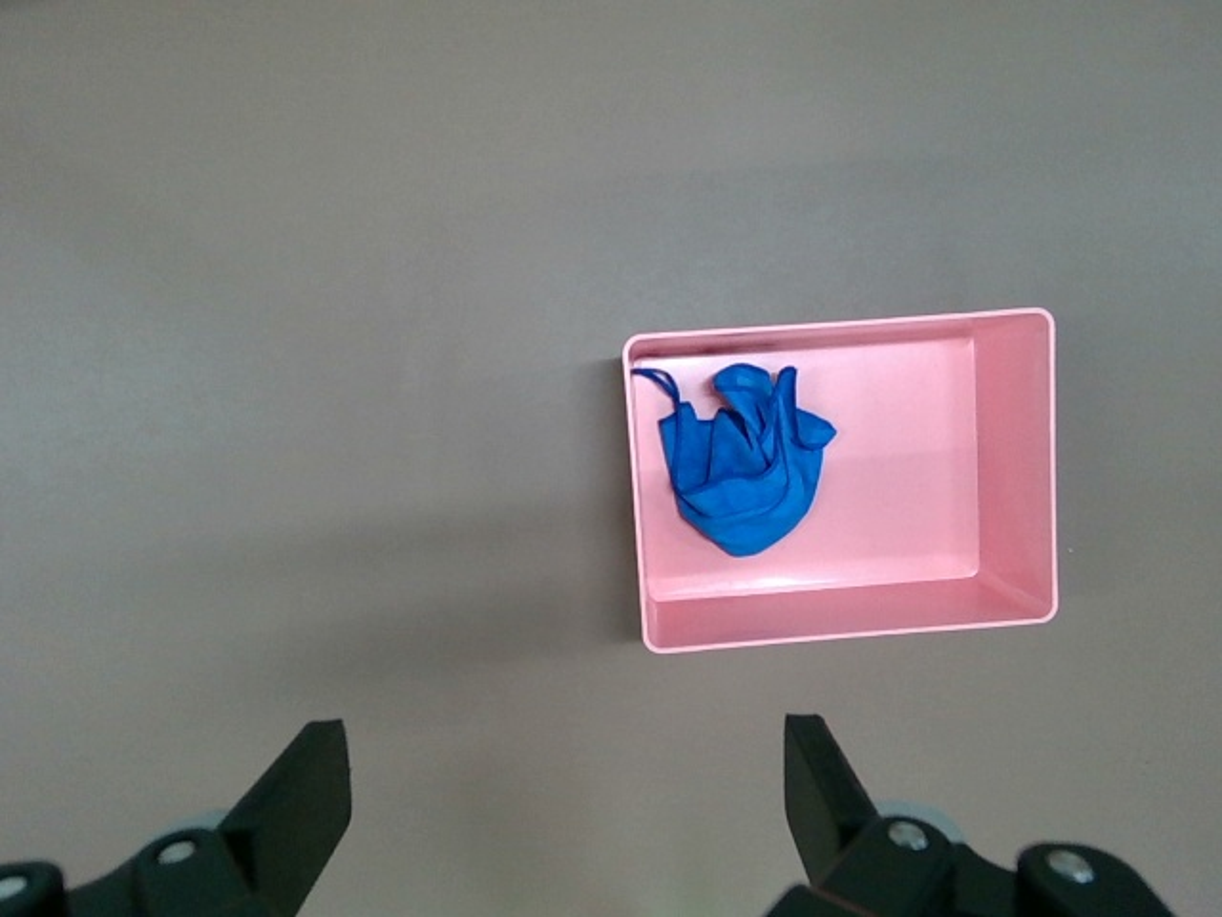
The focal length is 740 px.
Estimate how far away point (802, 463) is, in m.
0.630
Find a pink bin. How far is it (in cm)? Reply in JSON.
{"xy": [927, 533], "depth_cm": 66.1}
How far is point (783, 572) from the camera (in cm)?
66.4
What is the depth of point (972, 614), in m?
0.594
